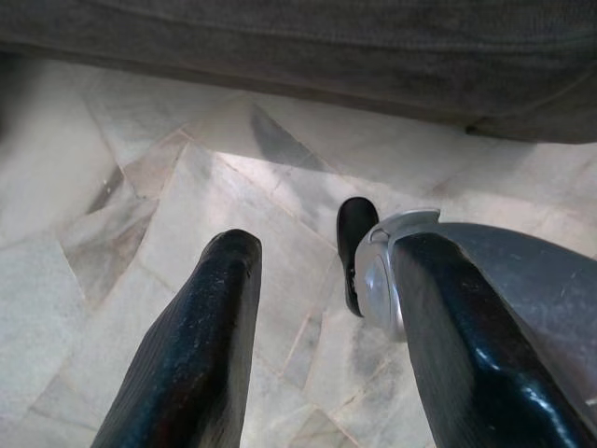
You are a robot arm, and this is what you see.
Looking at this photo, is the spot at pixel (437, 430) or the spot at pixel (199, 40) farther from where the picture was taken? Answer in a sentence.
In terms of distance to the camera, between the spot at pixel (437, 430) and the spot at pixel (199, 40) the larger belongs to the spot at pixel (199, 40).
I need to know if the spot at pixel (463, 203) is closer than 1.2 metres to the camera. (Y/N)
Y
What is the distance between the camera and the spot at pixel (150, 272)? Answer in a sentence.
The spot at pixel (150, 272) appears at a camera distance of 0.657 metres.
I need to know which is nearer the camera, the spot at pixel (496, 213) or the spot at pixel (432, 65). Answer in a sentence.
When the spot at pixel (496, 213) and the spot at pixel (432, 65) are compared by distance to the camera, the closer is the spot at pixel (432, 65).
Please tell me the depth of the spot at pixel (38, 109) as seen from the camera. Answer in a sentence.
Judging by eye, the spot at pixel (38, 109) is 0.683 metres from the camera.
